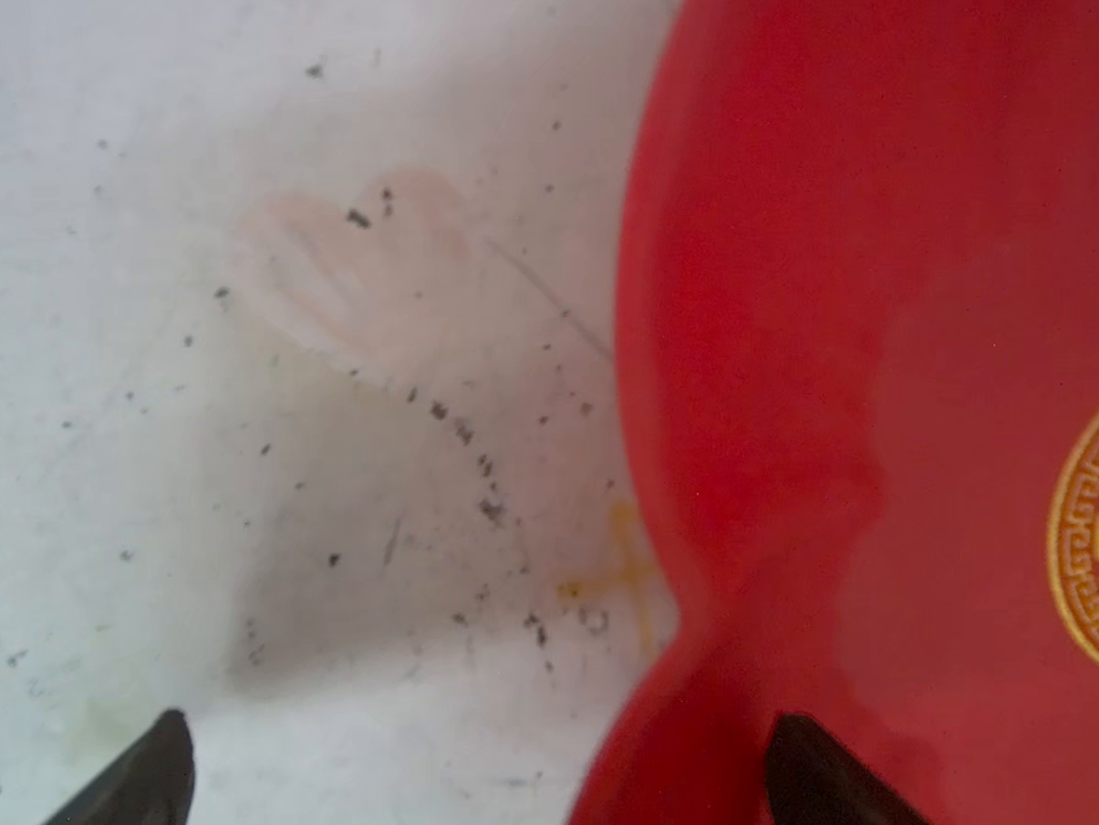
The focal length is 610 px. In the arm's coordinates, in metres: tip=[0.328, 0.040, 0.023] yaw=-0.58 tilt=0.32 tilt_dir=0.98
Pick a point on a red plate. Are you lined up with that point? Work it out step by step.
Red plate: at (1000, 245)
Spot straight below the gripper: (473, 692)
Error right in the picture ~ 0.087 m
Error up in the picture ~ 0.072 m
Picture right, in the arm's axes = (cos(yaw), sin(yaw)) = (cos(-0.58), sin(-0.58)) = (0.836, -0.548)
Picture up, in the arm's axes = (-sin(yaw), cos(yaw)) = (0.548, 0.836)
Move = error right * picture right + error up * picture up = 0.087 * (0.836, -0.548) + 0.072 * (0.548, 0.836) = (0.112, 0.013) m
New position = tip + move = (0.328, 0.040) + (0.112, 0.013) = (0.440, 0.053) m
Distance to move = sqrt(0.112**2 + 0.013**2) = 0.113 m
Lined up (within 0.02 m)? 0.113 >= 0.02, so no
